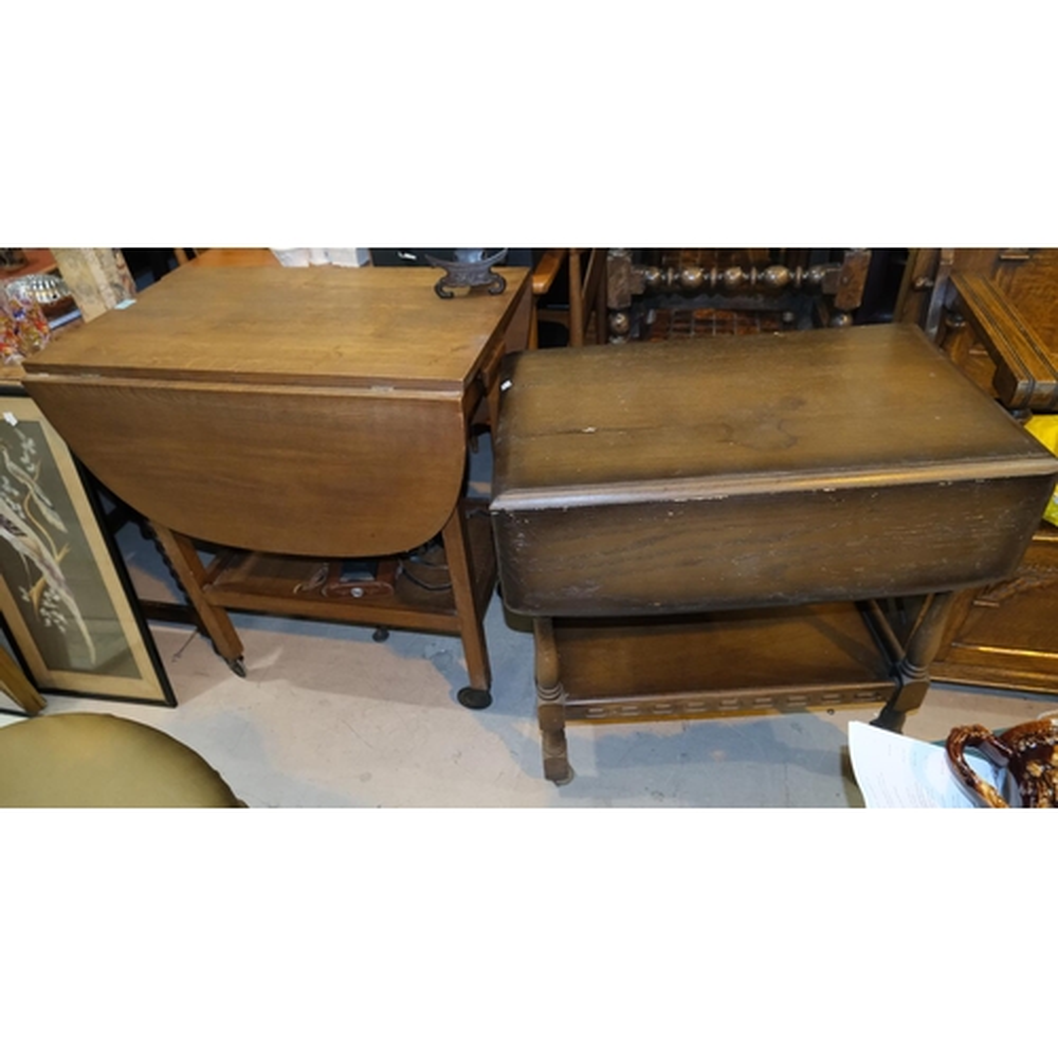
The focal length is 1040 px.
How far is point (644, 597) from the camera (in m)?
1.277
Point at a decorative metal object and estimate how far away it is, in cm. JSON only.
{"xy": [468, 271], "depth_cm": 152.4}
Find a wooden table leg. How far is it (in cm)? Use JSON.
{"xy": [468, 612], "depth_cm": 162.5}
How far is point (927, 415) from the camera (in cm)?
128.2
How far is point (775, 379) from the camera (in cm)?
137.6
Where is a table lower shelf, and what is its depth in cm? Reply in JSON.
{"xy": [722, 663], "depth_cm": 153.3}
